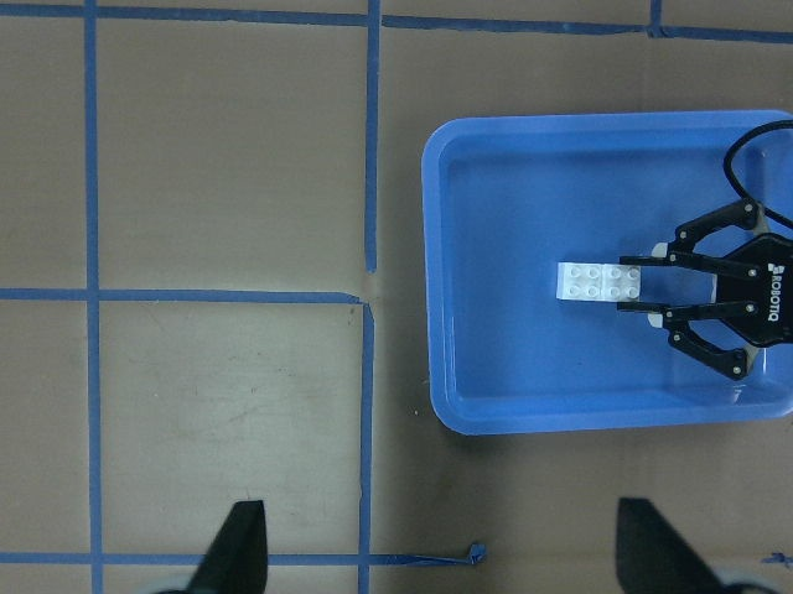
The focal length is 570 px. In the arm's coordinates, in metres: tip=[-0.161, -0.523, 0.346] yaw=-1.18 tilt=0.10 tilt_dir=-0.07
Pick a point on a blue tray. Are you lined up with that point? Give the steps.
Blue tray: at (527, 194)
Going straight down, the gripper lands at: (399, 354)
Gap right in the image ≈ 0.115 m
Gap up in the image ≈ 0.140 m
Image right, in the arm's axes = (cos(yaw), sin(yaw)) = (cos(-1.18), sin(-1.18)) = (0.381, -0.925)
Image up, in the arm's axes = (-sin(yaw), cos(yaw)) = (0.925, 0.381)
Move = gap right × image right + gap up × image up = 0.115 × (0.381, -0.925) + 0.140 × (0.925, 0.381) = (0.173, -0.053) m
New position = tip + move = (-0.161, -0.523) + (0.173, -0.053) = (0.012, -0.576) m
Distance to move = √(0.173² + (-0.053)²) = 0.181 m
Lined up (within 0.02 m)? 0.181 ≥ 0.02, so no
